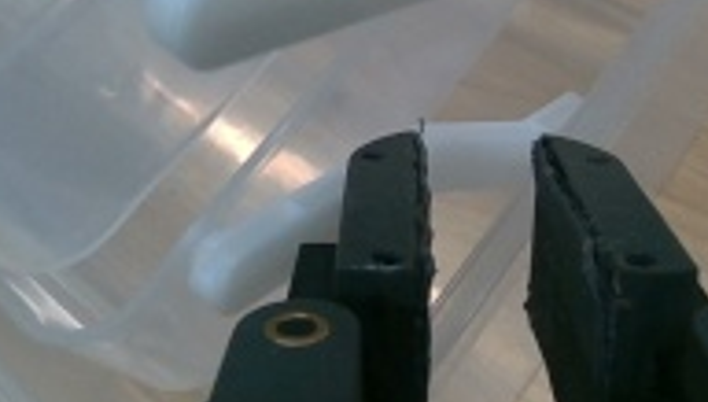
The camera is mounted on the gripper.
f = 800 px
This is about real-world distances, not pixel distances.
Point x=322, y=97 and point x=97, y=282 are 86 mm apart.
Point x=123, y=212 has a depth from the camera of 249 mm.
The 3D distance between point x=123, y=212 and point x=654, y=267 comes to 200 mm.
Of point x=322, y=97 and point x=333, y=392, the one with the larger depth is point x=322, y=97.
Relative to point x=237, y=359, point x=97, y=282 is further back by 172 mm.
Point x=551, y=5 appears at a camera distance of 245 mm.
